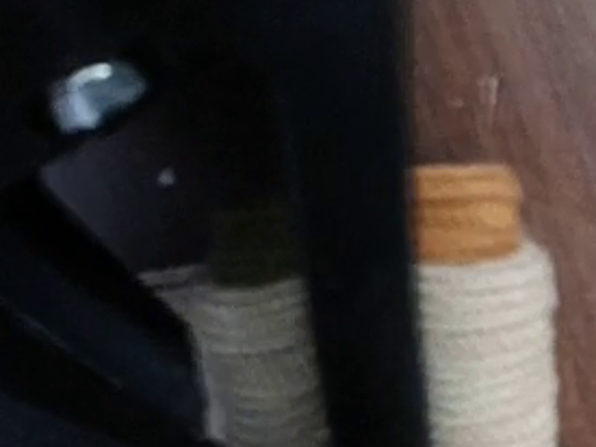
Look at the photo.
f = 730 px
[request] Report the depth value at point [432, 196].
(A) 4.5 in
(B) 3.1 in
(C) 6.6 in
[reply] B
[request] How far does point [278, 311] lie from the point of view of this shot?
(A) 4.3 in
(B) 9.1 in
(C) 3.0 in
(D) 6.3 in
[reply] C
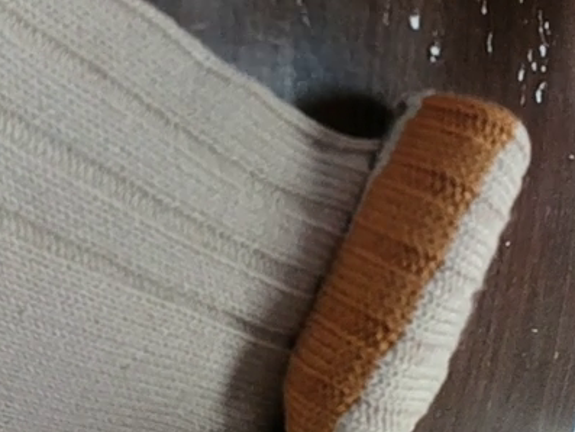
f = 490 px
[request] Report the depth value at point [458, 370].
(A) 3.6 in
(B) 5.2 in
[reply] B
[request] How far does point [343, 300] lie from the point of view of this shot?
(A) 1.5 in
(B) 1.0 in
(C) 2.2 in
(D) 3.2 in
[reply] D
